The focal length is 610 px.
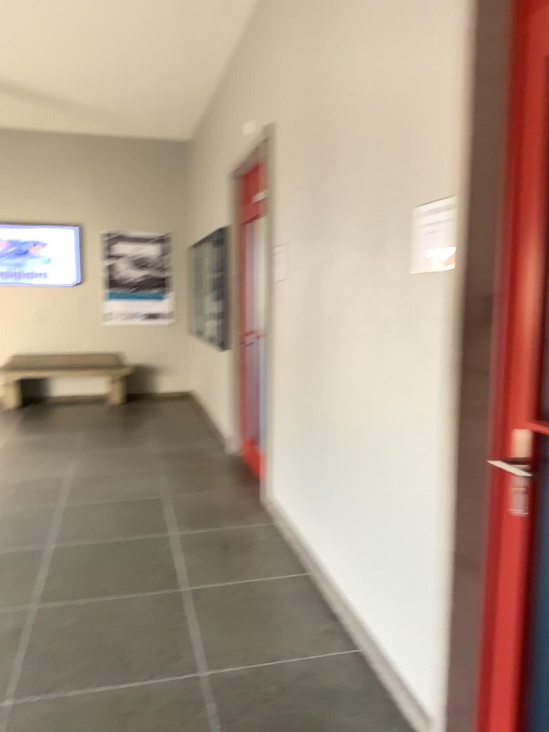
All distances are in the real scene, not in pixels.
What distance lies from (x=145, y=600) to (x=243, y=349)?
2.48 m

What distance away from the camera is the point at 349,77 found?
2.57 meters

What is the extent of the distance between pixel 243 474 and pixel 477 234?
3.33 m

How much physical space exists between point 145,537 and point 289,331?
1.45 m

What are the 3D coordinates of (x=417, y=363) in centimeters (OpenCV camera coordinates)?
(47, 0, 202)

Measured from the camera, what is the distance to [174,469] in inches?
187

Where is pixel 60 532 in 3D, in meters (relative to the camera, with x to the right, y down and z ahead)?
(-1.26, 0.98, 3.56)

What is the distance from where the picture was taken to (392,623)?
7.40 ft

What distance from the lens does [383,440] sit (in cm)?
232

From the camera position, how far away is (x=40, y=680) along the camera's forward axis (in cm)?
223

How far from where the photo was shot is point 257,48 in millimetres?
4301

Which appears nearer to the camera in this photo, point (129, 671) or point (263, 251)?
point (129, 671)

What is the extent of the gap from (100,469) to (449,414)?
3.57m

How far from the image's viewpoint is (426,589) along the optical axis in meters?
1.99

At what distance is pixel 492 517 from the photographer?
1.72 meters

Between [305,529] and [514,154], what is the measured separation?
2236mm

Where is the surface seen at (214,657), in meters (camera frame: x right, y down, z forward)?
(-0.24, 1.15, 2.37)

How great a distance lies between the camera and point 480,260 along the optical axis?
1.65 metres

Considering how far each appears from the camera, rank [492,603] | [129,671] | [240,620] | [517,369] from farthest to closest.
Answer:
[240,620] → [129,671] → [492,603] → [517,369]

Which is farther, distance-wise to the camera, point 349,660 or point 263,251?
point 263,251

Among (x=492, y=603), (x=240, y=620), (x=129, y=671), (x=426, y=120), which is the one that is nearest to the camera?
(x=492, y=603)

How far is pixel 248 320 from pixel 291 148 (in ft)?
5.42

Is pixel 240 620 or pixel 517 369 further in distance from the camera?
pixel 240 620
